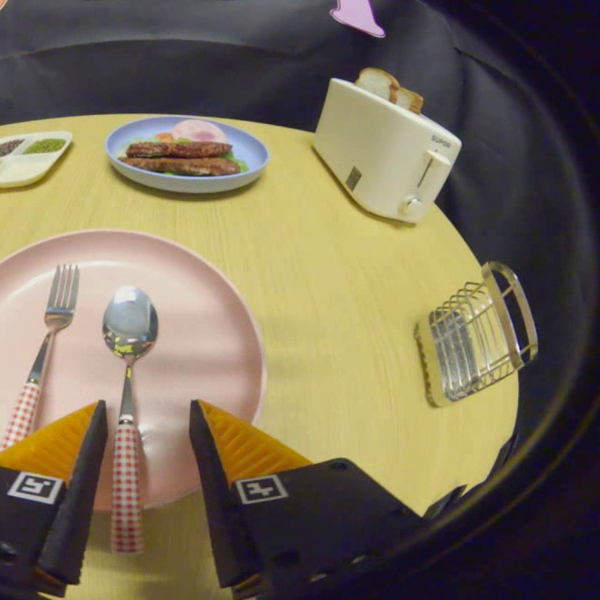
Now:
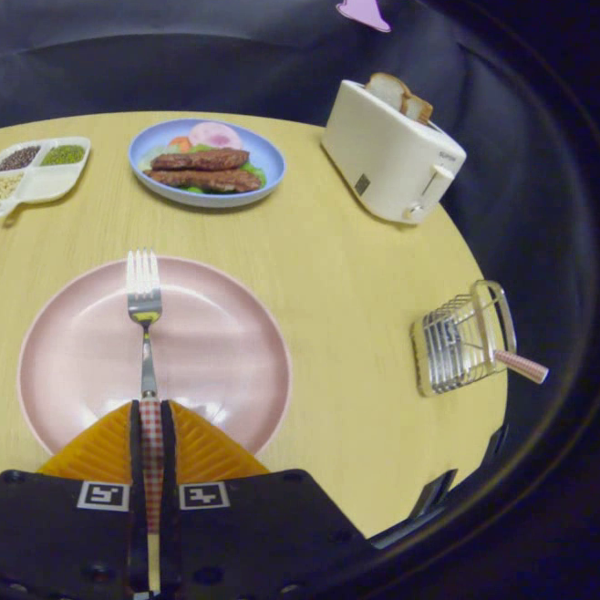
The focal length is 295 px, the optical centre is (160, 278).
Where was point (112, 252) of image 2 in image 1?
[73, 232]
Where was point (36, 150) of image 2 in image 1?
[19, 142]
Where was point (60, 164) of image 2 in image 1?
[39, 153]
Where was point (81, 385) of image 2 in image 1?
[13, 368]
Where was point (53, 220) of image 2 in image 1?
[22, 203]
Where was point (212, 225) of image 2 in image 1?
[185, 211]
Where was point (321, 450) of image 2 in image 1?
hidden
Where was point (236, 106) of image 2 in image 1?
[227, 112]
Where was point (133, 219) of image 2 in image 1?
[102, 203]
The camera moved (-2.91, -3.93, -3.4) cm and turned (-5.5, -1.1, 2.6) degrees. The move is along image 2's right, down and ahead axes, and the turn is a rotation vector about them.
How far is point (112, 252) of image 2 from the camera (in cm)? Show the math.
In image 1: (73, 232)
Lens distortion: too large to triangulate
Depth by eye ≈ 29.2 cm
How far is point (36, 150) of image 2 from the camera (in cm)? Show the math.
In image 1: (19, 142)
Lens distortion: too large to triangulate
Depth by eye ≈ 37.8 cm
